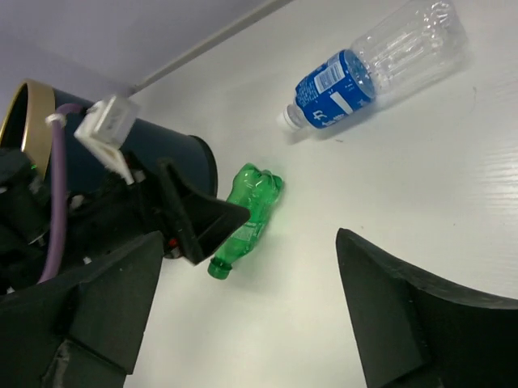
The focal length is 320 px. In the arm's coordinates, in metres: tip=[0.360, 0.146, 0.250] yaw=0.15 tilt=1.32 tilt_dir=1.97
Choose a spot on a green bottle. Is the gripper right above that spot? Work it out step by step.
Green bottle: pixel (256, 187)
Spot straight below the gripper: (413, 273)
Offset right in the image ~ -0.151 m
Offset up in the image ~ 0.111 m
Image right, in the arm's axes = (cos(yaw), sin(yaw)) = (cos(0.15), sin(0.15)) = (0.989, 0.149)
Image up, in the arm's axes = (-sin(yaw), cos(yaw)) = (-0.149, 0.989)
Move = offset right * image right + offset up * image up = -0.151 * (0.989, 0.149) + 0.111 * (-0.149, 0.989) = (-0.166, 0.087) m
Target = tip + move = (0.360, 0.146) + (-0.166, 0.087) = (0.194, 0.233) m
Distance to move = sqrt((-0.166)**2 + 0.087**2) = 0.187 m
Lined up (within 0.02 m)? 0.187 >= 0.02, so no
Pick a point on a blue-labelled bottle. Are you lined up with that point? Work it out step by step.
Blue-labelled bottle: pixel (413, 50)
Spot straight below the gripper: (413, 273)
Offset right in the image ~ 0.049 m
Offset up in the image ~ 0.201 m
Image right, in the arm's axes = (cos(yaw), sin(yaw)) = (cos(0.15), sin(0.15)) = (0.989, 0.149)
Image up, in the arm's axes = (-sin(yaw), cos(yaw)) = (-0.149, 0.989)
Move = offset right * image right + offset up * image up = 0.049 * (0.989, 0.149) + 0.201 * (-0.149, 0.989) = (0.019, 0.206) m
Target = tip + move = (0.360, 0.146) + (0.019, 0.206) = (0.379, 0.352) m
Distance to move = sqrt(0.019**2 + 0.206**2) = 0.207 m
Lined up (within 0.02 m)? 0.207 >= 0.02, so no
